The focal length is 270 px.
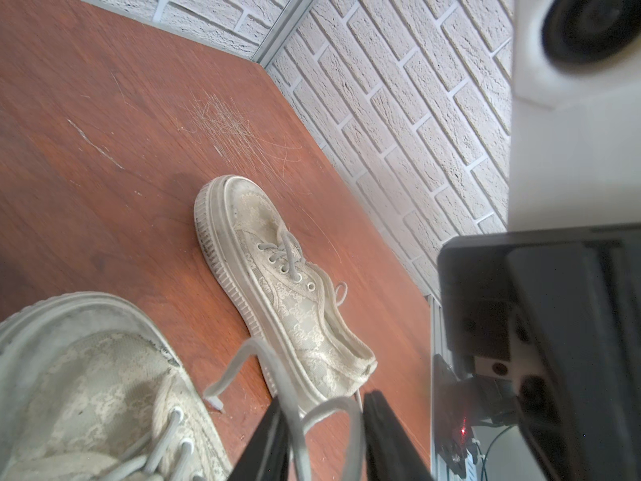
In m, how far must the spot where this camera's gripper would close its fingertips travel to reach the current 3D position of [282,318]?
0.151

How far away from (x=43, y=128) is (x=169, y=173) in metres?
0.092

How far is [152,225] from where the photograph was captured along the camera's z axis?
0.810 feet

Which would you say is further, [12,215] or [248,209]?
[248,209]

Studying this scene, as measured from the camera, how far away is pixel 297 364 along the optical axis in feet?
0.759

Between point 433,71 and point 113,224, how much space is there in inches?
24.39

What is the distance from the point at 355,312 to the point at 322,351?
0.183 m

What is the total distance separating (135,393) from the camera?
0.472 ft

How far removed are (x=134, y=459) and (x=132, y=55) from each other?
399mm

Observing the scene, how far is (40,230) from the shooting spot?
0.616 ft

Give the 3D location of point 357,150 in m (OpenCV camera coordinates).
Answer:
(0.094, -0.209, 0.676)

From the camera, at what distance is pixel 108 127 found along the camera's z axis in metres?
0.266

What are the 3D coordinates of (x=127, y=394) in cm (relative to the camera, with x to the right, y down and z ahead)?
(-10.0, 7.5, 14.2)

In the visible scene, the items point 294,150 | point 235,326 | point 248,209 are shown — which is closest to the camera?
point 235,326

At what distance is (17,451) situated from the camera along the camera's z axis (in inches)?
4.22

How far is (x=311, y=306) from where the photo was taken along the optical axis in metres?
0.253

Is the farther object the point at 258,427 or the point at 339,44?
the point at 339,44

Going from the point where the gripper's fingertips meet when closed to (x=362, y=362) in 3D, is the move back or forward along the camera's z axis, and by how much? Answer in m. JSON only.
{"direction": "forward", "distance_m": 0.138}

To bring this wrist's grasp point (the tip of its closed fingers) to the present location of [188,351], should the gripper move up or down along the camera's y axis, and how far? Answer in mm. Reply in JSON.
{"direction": "down", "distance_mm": 29}

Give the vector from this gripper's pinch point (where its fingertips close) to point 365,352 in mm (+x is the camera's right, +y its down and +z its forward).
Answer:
(38, 45, 154)

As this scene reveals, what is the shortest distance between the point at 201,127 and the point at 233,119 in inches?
3.20

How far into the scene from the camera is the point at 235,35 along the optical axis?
580 millimetres

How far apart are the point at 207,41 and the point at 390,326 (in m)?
0.614

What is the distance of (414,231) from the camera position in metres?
0.690

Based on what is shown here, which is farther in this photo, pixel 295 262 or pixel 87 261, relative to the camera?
pixel 295 262

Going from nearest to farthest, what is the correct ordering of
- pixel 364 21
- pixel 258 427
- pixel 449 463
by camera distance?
pixel 258 427 → pixel 449 463 → pixel 364 21

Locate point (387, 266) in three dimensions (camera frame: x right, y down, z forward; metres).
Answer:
(0.149, 0.056, 0.593)
